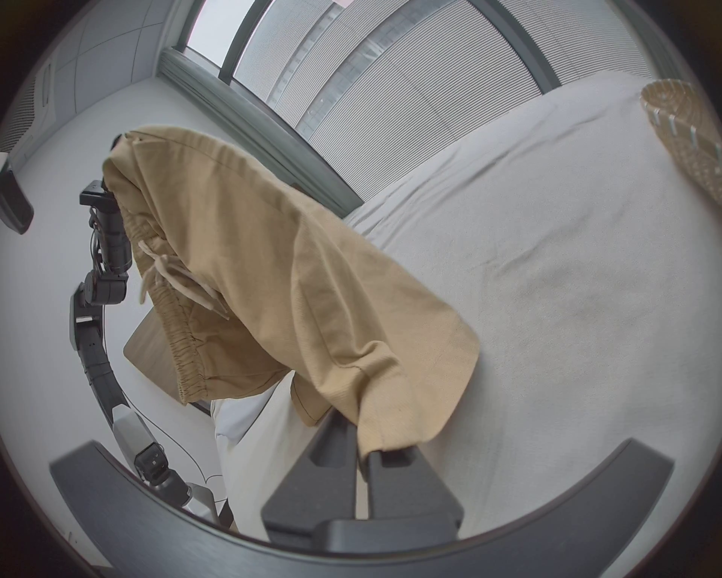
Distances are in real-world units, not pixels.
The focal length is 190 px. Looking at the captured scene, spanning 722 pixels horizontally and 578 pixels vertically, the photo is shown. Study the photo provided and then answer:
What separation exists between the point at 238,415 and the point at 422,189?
75.2 cm

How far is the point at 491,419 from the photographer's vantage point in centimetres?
10.0

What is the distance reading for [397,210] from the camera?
558mm

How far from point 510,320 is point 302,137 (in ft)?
5.416

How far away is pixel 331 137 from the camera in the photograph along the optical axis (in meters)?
1.126

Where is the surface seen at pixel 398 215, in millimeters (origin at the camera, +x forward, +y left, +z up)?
(523, -107, 210)

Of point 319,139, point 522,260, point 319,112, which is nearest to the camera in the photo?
point 522,260

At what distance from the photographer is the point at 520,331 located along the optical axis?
0.404 ft

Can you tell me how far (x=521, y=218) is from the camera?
0.186 meters

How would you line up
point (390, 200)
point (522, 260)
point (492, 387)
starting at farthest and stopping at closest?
point (390, 200)
point (522, 260)
point (492, 387)

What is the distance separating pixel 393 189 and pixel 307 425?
40.11 inches

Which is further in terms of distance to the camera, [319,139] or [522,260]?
[319,139]

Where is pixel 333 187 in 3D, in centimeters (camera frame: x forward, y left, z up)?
(125.9, 18.5, 71.4)

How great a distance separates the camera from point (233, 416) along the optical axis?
0.323 m

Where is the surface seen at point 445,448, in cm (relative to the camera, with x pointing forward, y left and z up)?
(10.8, -6.0, -11.2)

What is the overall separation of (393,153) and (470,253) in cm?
119.6

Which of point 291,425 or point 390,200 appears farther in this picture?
point 390,200

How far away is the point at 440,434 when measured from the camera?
11.8 cm

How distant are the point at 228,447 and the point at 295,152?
151.2cm

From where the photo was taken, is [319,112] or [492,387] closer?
[492,387]

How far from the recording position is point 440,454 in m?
0.107

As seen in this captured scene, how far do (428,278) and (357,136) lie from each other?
50.63 inches

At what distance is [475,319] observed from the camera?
16.2 centimetres
